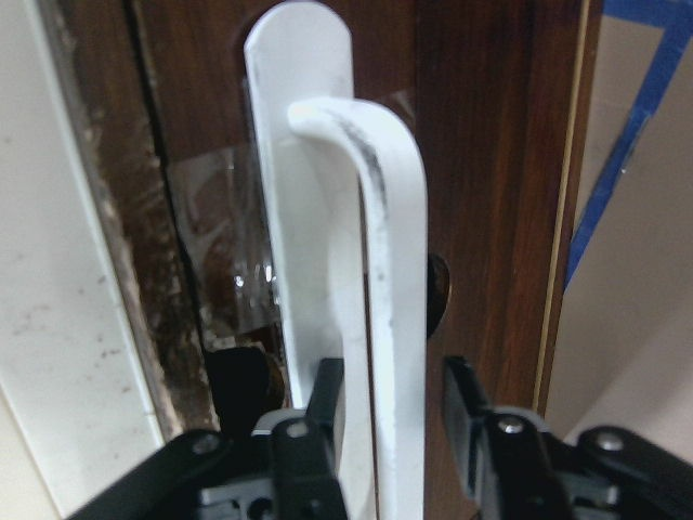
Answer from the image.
Q: State how much farther from the camera pixel (442, 492) is than pixel (69, 363).
A: approx. 131 millimeters
Q: Estimate the camera's range to pixel (63, 399).
A: approx. 113 millimeters
Q: Please report the distance between the lens and pixel (4, 43).
A: approx. 87 millimeters
Q: If I'm looking through this camera, how far away is pixel (521, 375)?
A: approx. 262 millimeters
Q: Say how far pixel (312, 52) is from pixel (4, 43).
A: approx. 61 millimeters
Q: What's the camera depth reading for pixel (140, 145)?
A: approx. 101 millimeters
Q: Estimate depth: pixel (312, 52).
A: approx. 119 millimeters
